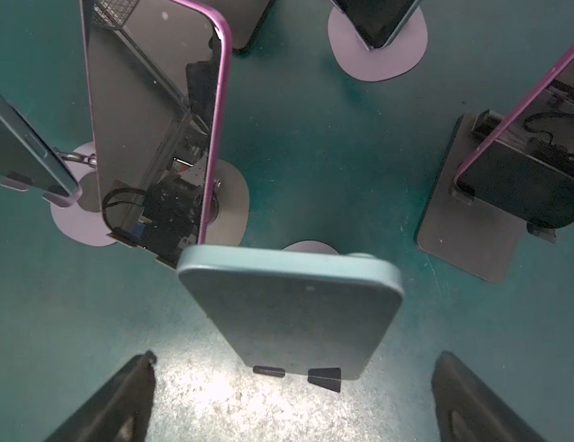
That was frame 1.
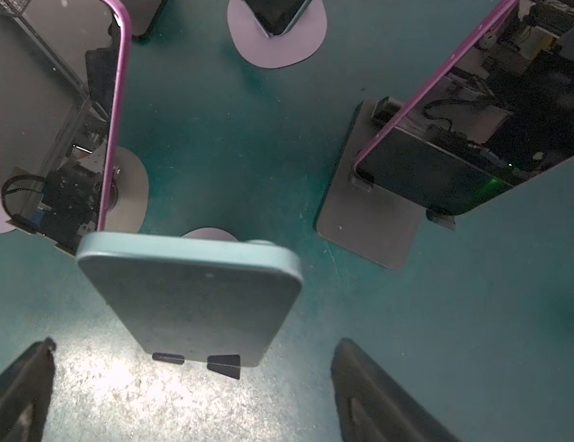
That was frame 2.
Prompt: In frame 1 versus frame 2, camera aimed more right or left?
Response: left

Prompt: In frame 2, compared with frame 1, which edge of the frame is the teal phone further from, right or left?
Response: right

